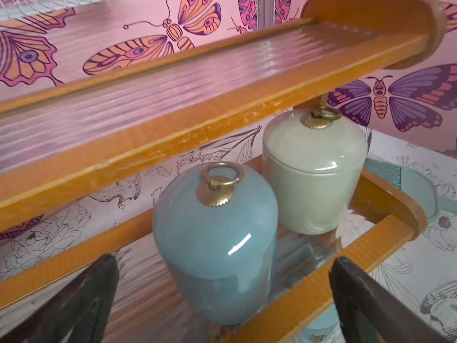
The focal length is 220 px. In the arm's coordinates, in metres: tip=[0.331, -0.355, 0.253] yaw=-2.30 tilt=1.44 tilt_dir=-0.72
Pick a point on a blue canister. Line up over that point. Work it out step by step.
Blue canister: at (217, 239)
Going straight down, the gripper lands at: (239, 339)
Offset right in the image ≈ -0.005 m
Offset up in the image ≈ 0.017 m
Image right, in the arm's axes = (cos(yaw), sin(yaw)) = (cos(-2.30), sin(-2.30)) = (-0.666, -0.746)
Image up, in the arm's axes = (-sin(yaw), cos(yaw)) = (0.746, -0.666)
Move = offset right × image right + offset up × image up = -0.005 × (-0.666, -0.746) + 0.017 × (0.746, -0.666) = (0.016, -0.008) m
New position = tip + move = (0.331, -0.355) + (0.016, -0.008) = (0.347, -0.363) m
Length of the move = √(0.016² + (-0.008)²) = 0.018 m
Lined up to begin with (within 0.02 m)? 0.018 < 0.02, so yes
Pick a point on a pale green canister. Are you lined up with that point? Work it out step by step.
Pale green canister: at (313, 185)
Going straight down, the gripper lands at: (239, 339)
Offset right in the image ≈ 0.060 m
Offset up in the image ≈ 0.062 m
Image right, in the arm's axes = (cos(yaw), sin(yaw)) = (cos(-2.30), sin(-2.30)) = (-0.666, -0.746)
Image up, in the arm's axes = (-sin(yaw), cos(yaw)) = (0.746, -0.666)
Move = offset right × image right + offset up × image up = 0.060 × (-0.666, -0.746) + 0.062 × (0.746, -0.666) = (0.006, -0.086) m
New position = tip + move = (0.331, -0.355) + (0.006, -0.086) = (0.337, -0.441) m
Length of the move = √(0.006² + (-0.086)²) = 0.086 m
Lined up (within 0.02 m)? 0.086 ≥ 0.02, so no
